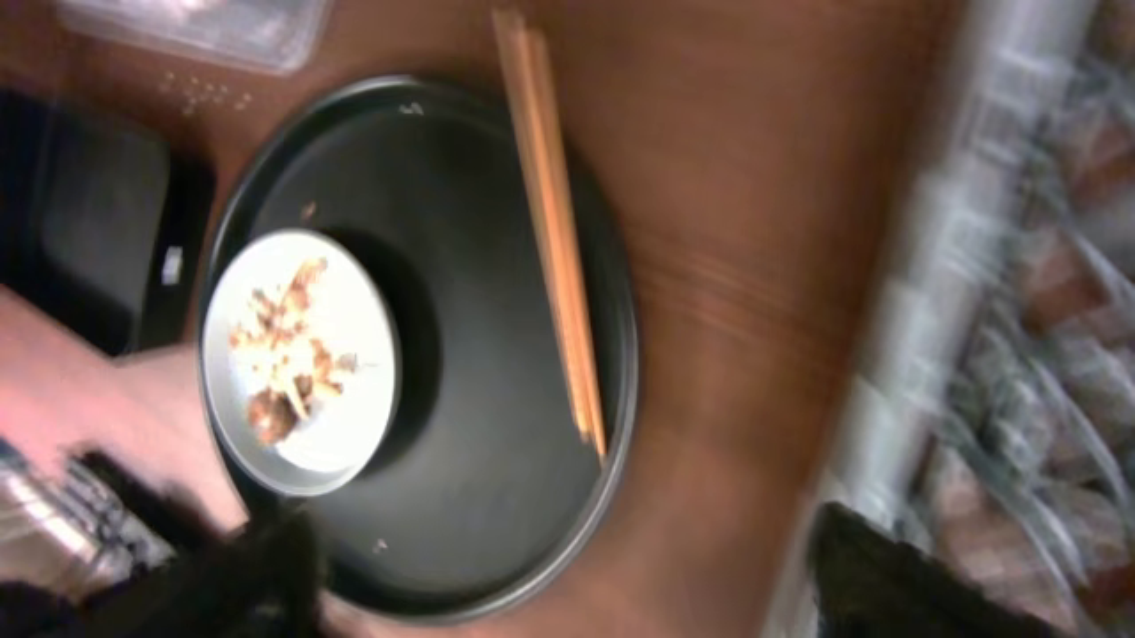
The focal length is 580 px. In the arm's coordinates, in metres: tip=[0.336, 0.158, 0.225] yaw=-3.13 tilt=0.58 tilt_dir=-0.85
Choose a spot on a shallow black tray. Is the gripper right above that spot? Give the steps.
Shallow black tray: pixel (467, 514)
Where the gripper would land: (735, 382)
Offset right in the picture ≈ -0.168 m
Offset up in the picture ≈ -0.095 m
Picture right, in the arm's axes = (cos(yaw), sin(yaw)) = (cos(-3.13), sin(-3.13)) = (-1.000, -0.012)
Picture up, in the arm's axes = (-sin(yaw), cos(yaw)) = (0.012, -1.000)
Move = offset right × picture right + offset up × picture up = -0.168 × (-1.000, -0.012) + (-0.095) × (0.012, -1.000) = (0.167, 0.097) m
Goal = tip + move = (0.336, 0.158) + (0.167, 0.097) = (0.503, 0.255) m
Distance to move = √(0.167² + 0.097²) = 0.193 m
Lined up (within 0.02 m)? 0.193 ≥ 0.02, so no
